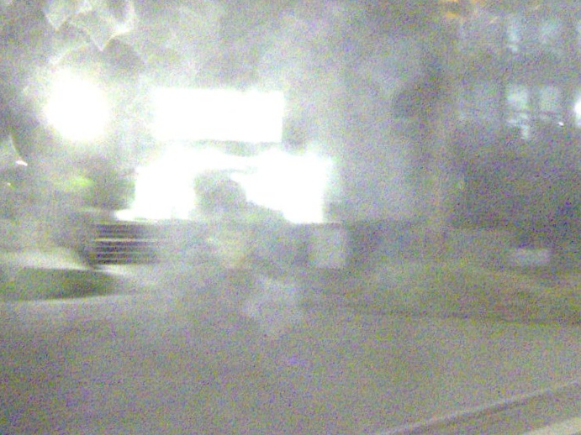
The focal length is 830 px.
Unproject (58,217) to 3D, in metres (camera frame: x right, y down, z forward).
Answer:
(-7.96, 0.01, 27.81)

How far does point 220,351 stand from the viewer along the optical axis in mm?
8631

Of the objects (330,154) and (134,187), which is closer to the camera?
(330,154)

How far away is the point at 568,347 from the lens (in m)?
10.1

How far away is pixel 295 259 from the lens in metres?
23.2

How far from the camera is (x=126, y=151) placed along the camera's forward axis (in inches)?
2148

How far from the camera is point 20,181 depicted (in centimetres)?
3499

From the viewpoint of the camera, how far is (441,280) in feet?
41.8

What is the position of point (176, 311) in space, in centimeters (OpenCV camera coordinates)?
(-152, 121, 1098)

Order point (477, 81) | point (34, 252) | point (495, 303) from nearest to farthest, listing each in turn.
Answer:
1. point (495, 303)
2. point (34, 252)
3. point (477, 81)

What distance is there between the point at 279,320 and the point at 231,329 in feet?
3.48

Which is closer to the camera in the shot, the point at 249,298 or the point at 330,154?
the point at 249,298

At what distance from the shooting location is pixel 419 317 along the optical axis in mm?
11778

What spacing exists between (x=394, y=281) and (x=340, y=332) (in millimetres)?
2722

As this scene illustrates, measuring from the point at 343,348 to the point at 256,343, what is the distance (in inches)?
37.3

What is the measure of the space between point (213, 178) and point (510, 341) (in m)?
20.4

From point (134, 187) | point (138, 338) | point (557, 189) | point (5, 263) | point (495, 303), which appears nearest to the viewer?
point (138, 338)

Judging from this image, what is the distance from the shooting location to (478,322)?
11744mm

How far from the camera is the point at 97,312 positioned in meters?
10.9

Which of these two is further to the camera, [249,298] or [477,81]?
[477,81]

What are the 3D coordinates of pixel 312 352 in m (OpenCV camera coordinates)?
(0.21, 1.38, 9.00)

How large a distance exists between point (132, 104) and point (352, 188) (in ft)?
66.8

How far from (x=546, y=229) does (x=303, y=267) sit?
8347mm
